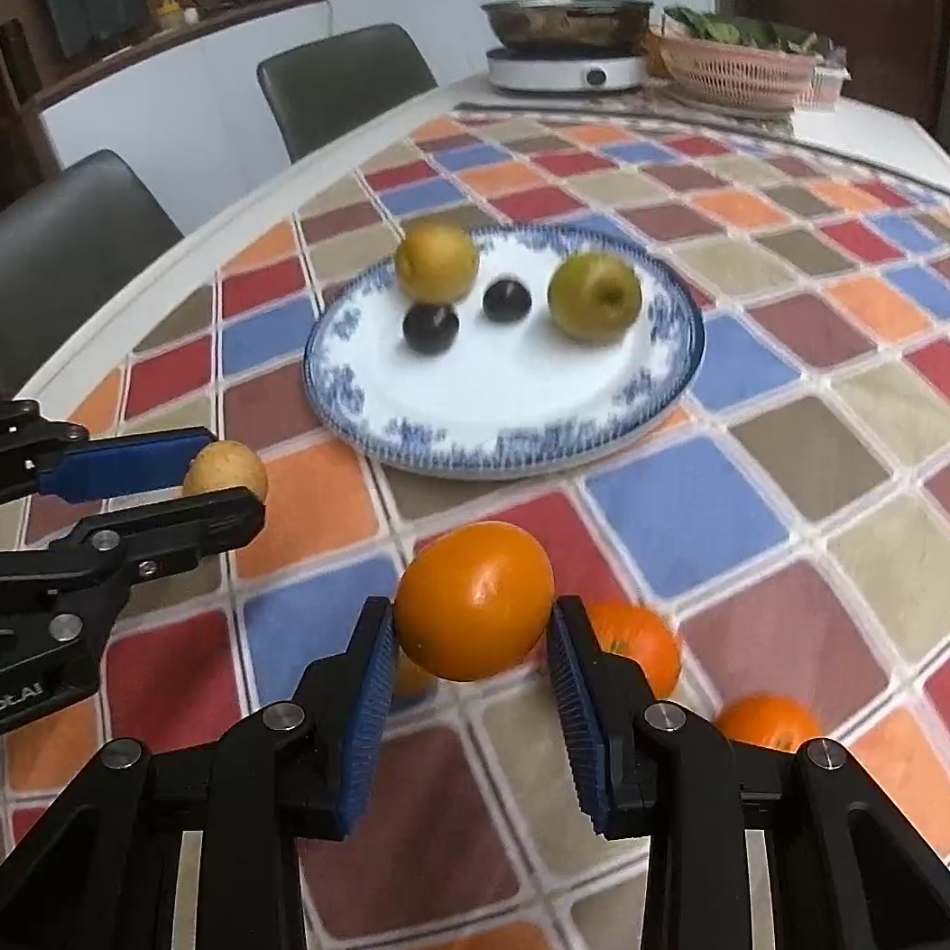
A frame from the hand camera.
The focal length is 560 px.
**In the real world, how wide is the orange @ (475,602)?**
3.4 centimetres

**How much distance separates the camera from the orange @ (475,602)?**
10.6 centimetres

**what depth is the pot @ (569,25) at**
56.8 centimetres

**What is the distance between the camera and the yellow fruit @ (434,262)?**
30.1 centimetres

